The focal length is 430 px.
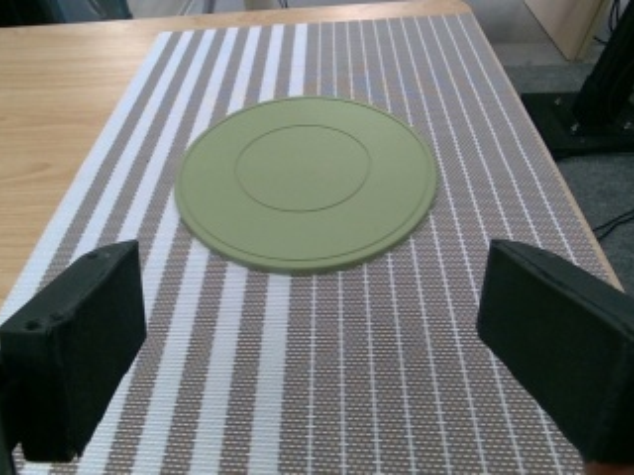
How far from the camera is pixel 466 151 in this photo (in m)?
0.285

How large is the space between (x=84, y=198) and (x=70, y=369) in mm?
233

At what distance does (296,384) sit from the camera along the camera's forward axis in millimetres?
184

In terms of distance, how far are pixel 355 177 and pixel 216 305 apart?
0.114 metres

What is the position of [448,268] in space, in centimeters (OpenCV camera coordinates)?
(6.6, 1.5, 22.4)

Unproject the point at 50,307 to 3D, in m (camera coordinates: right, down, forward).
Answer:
(-0.042, 0.011, 0.064)

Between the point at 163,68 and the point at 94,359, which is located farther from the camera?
the point at 163,68

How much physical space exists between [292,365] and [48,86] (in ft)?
1.122

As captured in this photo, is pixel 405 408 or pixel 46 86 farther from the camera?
pixel 46 86

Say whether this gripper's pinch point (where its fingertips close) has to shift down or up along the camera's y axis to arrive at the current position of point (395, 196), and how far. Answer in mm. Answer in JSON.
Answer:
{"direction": "up", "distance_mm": 30}

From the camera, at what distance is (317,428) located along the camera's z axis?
172 mm

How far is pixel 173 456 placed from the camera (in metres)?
0.165

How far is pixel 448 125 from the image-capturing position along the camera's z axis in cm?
30.3

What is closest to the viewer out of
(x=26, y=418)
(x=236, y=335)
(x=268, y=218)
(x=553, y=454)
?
(x=26, y=418)

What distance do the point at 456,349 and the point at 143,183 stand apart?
0.207m

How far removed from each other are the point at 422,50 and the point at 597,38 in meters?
1.704

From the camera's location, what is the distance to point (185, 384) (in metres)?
0.184

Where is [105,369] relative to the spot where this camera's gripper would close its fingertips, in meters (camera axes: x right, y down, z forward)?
(-0.036, 0.017, -0.039)

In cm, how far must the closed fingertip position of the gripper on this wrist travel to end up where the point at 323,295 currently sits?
10.3

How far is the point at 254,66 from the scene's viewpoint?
1.202ft

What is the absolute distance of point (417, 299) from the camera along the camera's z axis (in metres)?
0.212

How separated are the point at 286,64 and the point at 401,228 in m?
0.207

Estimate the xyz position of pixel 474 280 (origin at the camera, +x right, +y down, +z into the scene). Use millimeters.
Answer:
(77, 21, 219)

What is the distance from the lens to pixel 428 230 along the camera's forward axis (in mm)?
241

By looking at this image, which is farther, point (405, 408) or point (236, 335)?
point (236, 335)

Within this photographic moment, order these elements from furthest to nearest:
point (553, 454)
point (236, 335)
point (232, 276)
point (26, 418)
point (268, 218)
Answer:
point (268, 218) > point (232, 276) > point (236, 335) > point (553, 454) > point (26, 418)

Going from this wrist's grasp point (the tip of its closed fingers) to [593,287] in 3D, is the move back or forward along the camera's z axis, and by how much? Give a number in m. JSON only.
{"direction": "back", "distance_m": 0.039}
